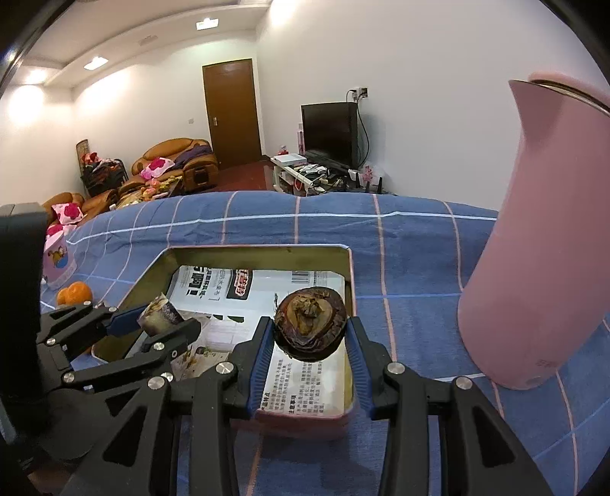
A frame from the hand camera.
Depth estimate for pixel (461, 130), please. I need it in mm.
734mm.

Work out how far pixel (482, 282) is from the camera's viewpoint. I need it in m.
0.153m.

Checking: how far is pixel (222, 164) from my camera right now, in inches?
150.4in.

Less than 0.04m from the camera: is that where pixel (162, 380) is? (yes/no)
No.

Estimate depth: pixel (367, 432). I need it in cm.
11.9cm.

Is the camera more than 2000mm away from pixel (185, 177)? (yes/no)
Yes.

